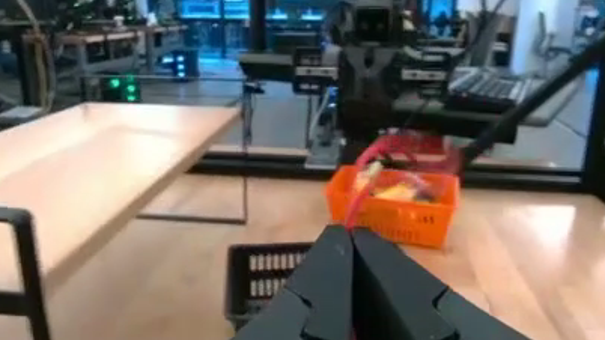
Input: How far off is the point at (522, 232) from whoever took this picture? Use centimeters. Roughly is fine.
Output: 61 cm
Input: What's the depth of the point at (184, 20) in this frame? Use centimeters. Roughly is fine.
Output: 431 cm
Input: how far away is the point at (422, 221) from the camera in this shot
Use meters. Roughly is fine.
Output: 0.55 m
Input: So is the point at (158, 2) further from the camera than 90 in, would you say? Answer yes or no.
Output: yes
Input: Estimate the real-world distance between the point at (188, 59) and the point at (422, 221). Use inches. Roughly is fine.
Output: 162 in
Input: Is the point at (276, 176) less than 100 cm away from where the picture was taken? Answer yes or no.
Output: yes
